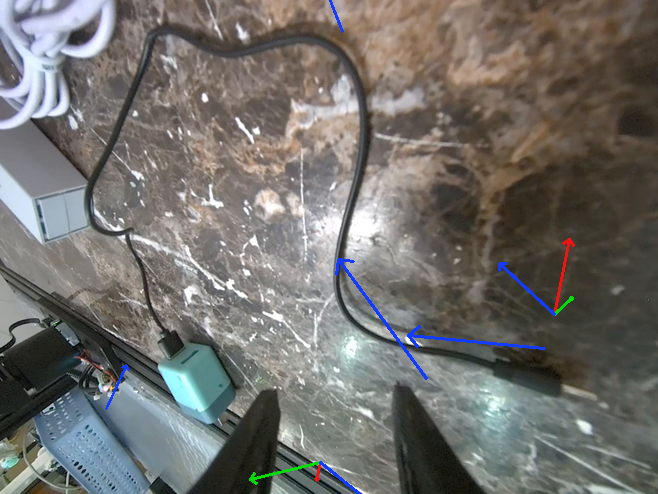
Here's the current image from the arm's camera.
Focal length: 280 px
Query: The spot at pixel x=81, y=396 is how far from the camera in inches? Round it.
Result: From the lens, the spot at pixel x=81, y=396 is about 26 inches away.
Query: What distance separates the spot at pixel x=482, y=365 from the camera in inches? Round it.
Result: The estimated depth of the spot at pixel x=482, y=365 from the camera is 4 inches.
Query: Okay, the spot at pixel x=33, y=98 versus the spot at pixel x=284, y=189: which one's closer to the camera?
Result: Depth-wise, of the spot at pixel x=33, y=98 and the spot at pixel x=284, y=189, the nearer is the spot at pixel x=284, y=189.
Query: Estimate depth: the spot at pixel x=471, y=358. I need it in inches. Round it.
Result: Measured from the camera, the spot at pixel x=471, y=358 is 4 inches away.
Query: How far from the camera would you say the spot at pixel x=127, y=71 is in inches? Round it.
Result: The depth at the spot at pixel x=127, y=71 is 5 inches.
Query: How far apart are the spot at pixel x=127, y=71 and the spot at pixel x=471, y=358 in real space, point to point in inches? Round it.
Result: From the spot at pixel x=127, y=71 to the spot at pixel x=471, y=358 it is 7 inches.
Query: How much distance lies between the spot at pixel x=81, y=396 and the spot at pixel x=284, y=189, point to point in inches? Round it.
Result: The spot at pixel x=81, y=396 and the spot at pixel x=284, y=189 sit about 34 inches from each other.
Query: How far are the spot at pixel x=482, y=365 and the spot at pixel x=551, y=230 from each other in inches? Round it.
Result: The vector from the spot at pixel x=482, y=365 to the spot at pixel x=551, y=230 has a length of 2 inches.
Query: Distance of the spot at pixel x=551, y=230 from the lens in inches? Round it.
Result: The distance from the camera to the spot at pixel x=551, y=230 is 3 inches.
